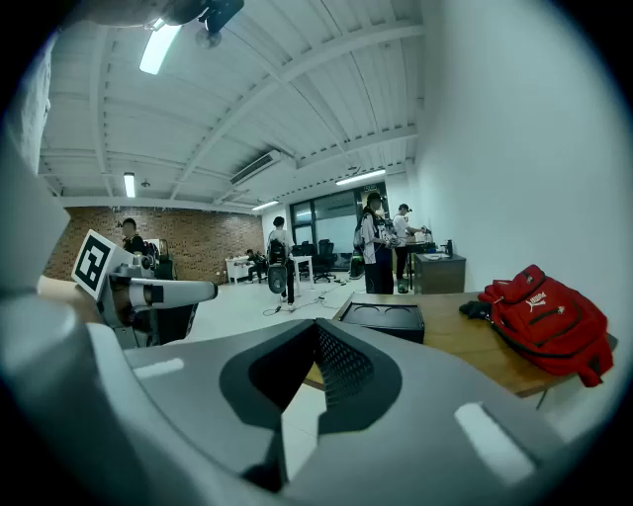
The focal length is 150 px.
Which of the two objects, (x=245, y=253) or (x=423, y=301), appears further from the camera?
(x=245, y=253)

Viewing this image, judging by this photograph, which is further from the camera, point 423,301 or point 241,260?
point 241,260

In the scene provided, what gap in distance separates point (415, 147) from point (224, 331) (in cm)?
457.6

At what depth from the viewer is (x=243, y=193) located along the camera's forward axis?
387.5 cm

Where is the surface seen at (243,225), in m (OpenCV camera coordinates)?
(-2.716, -0.824, 5.169)

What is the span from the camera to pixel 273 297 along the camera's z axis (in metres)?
2.879

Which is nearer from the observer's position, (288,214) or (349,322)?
(349,322)

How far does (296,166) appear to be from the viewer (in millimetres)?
2974

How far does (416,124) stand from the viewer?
1.740 m

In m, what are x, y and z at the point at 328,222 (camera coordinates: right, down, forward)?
(0.369, -0.809, 4.726)

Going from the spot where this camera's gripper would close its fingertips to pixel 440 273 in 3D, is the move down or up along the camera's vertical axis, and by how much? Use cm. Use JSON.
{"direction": "down", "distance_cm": 20.3}

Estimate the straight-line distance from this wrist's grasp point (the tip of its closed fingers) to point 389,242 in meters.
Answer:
1.844

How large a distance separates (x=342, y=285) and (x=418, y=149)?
10.361ft

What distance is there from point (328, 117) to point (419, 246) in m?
2.530

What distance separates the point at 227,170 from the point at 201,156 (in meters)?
1.021

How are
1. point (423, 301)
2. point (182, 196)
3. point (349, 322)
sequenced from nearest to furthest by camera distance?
point (349, 322), point (423, 301), point (182, 196)

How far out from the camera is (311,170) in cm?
343.0

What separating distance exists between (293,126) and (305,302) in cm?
293.0

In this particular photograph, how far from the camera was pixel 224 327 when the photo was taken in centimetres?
181.1

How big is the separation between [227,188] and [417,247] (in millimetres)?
4479

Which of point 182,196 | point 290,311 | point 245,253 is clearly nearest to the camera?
point 290,311

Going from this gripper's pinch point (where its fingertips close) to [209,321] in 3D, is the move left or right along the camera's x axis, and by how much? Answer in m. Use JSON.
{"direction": "left", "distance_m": 1.737}

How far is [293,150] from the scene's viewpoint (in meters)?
2.603

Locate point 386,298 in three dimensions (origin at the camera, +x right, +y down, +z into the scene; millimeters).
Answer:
(338, 250, 675)

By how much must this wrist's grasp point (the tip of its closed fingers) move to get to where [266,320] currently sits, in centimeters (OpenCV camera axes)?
(-72.5, 99.7, 186.6)

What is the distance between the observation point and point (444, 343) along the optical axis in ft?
0.969

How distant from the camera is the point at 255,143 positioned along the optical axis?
2218mm
